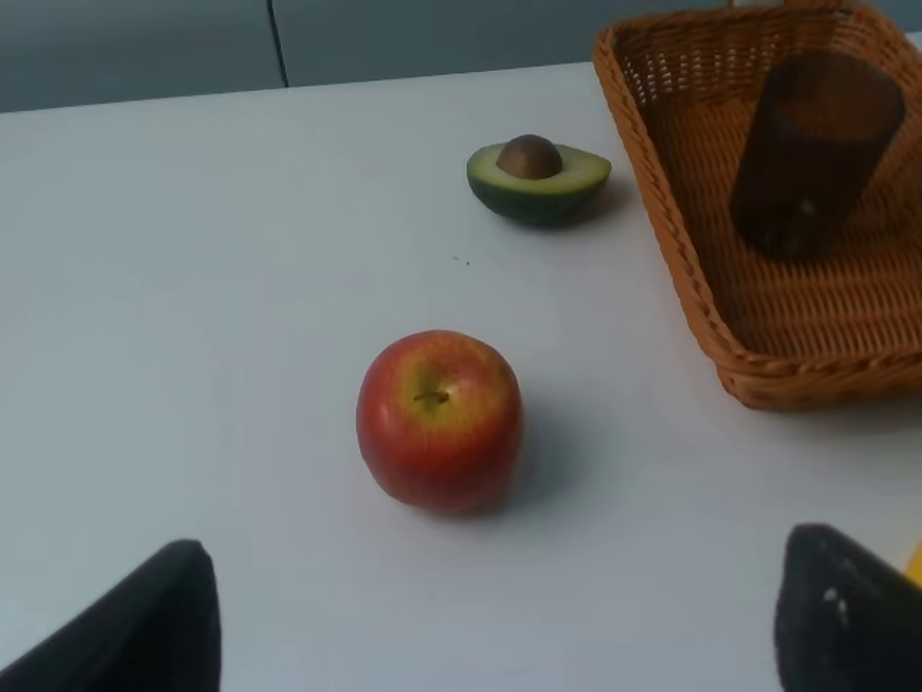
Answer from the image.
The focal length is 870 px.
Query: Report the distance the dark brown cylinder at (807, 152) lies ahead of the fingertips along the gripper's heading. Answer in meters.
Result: Still 0.333 m.
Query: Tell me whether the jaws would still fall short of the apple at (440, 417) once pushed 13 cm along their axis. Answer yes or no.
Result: Yes
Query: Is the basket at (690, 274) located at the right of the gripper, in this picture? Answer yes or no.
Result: Yes
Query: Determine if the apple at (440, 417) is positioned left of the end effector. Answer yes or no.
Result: Yes
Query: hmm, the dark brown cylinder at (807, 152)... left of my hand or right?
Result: Right for the dark brown cylinder at (807, 152).
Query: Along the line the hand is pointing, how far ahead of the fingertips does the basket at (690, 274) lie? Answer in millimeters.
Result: Approximately 304 mm.
